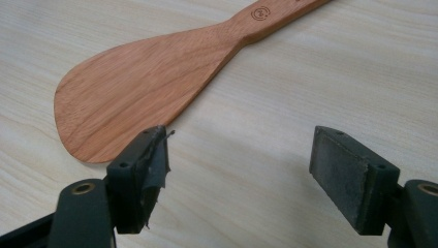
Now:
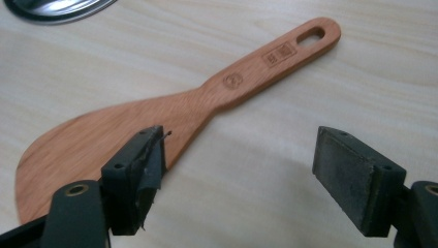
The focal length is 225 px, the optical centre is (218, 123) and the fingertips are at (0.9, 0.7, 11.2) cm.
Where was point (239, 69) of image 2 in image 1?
[267, 2]
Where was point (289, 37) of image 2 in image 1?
out of view
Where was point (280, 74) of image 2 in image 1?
[306, 8]
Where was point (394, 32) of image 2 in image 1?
out of view
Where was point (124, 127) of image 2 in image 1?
[155, 57]
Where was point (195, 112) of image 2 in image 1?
[225, 41]
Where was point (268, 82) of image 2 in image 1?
[294, 14]
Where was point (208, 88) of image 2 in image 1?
[236, 20]
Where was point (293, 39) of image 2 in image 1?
out of view
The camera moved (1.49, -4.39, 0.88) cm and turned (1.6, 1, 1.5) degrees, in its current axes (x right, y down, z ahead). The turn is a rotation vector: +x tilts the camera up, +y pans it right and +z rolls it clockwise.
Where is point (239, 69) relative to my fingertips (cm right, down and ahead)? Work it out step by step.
In image 1: (267, 2)
Lens distortion: small
Without the rotation = (267, 2) rotated by (-1.6, -1, -1.5) degrees = (259, 9)
Disparity in y = 9 - 69 = -60 px
Pixels from centre = 9 - 123 = -114 px
Depth = (focal length * move down - pixels from centre * move ahead) / disparity = (225 * (-4.39) - (-114) * 0.88) / (-60) = (-987.75 - (-100.32)) / (-60) = -887.43 / (-60) = 14.8 cm
Right of the camera = (x - centre x) * depth / focal length = (239 - 218) * 14.8 / 225 = 1.4 cm
Down from the camera = (y - centre y) * depth / focal length = (69 - 123) * 14.8 / 225 = -3.6 cm
From the fingertips = (right, down, depth) - fingertips = (1.4, -3.6, 14.8) - (0.9, 0.7, 11.2) = (0.5, -4.3, 3.6) cm
Between the fingers? no
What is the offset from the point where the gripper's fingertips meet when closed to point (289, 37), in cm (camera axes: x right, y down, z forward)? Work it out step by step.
In image 1: out of view, so can't triangulate
Depth by eye ≈ 15.2 cm
Right of the camera = (x - centre x) * depth / focal length = (289 - 218) * 15.2 / 225 = 4.8 cm
Down from the camera = (y - centre y) * depth / focal length = (37 - 123) * 15.2 / 225 = -5.8 cm
From the fingertips = (right, down, depth) - fingertips = (4.8, -5.8, 15.2) - (0.9, 0.7, 11.2) = (3.9, -6.5, 4.0) cm
Between the fingers? no
